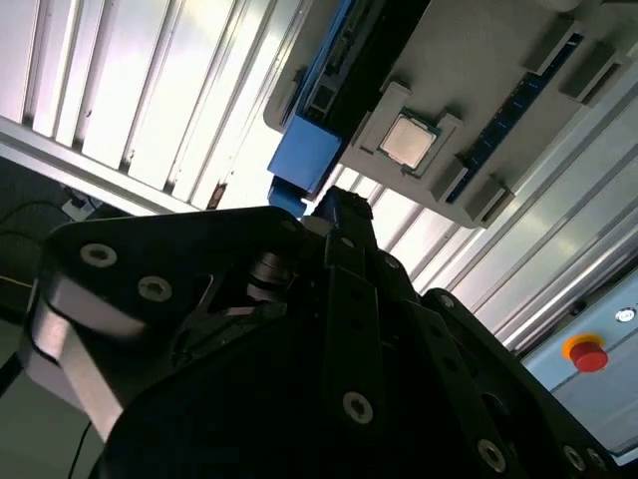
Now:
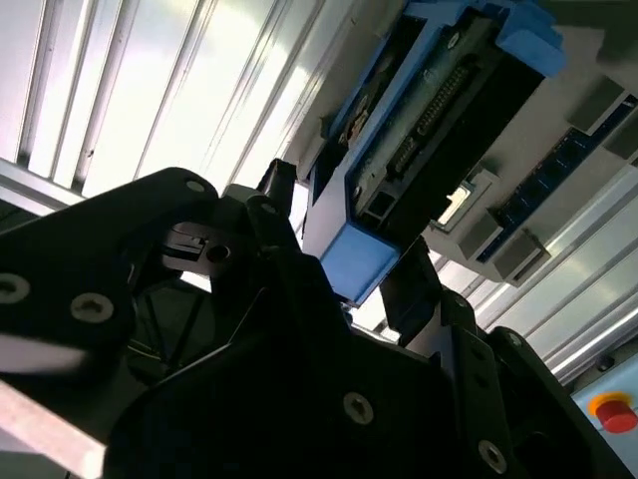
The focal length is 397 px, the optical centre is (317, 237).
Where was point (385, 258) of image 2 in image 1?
[330, 146]
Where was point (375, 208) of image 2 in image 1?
[318, 101]
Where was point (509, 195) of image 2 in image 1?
[474, 140]
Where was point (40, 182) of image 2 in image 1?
[43, 141]
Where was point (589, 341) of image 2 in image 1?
[563, 288]
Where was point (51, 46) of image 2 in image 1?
[50, 11]
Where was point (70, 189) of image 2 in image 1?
[71, 147]
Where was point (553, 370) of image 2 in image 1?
[531, 319]
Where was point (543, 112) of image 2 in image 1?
[499, 57]
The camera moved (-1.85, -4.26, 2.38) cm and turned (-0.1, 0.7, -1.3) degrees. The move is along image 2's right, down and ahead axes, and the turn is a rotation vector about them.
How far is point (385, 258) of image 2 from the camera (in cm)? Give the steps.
Same point in image 1: (330, 146)
Lens distortion: small
Without the rotation = (330, 146) rotated by (0.1, -0.7, 1.3) degrees = (327, 146)
Shift in y = 146 - 258 = -112 px
Pixels from centre = 146 - 237 = -91 px
Depth = (focal length * move down - pixels from centre * move ahead) / shift = (397 * (-4.26) - (-91) * 2.38) / (-112) = (-1691.22 - (-216.58)) / (-112) = -1474.64 / (-112) = 13.2 cm
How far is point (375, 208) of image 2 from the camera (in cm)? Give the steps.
Same point in image 1: (318, 101)
Lens distortion: small
Without the rotation = (318, 101) rotated by (0.1, -0.7, 1.3) degrees = (316, 100)
Shift in y = 100 - 208 = -108 px
Pixels from centre = 100 - 237 = -137 px
Depth = (focal length * move down - pixels from centre * move ahead) / shift = (397 * (-4.26) - (-137) * 2.38) / (-108) = (-1691.22 - (-326.06)) / (-108) = -1365.16 / (-108) = 12.6 cm
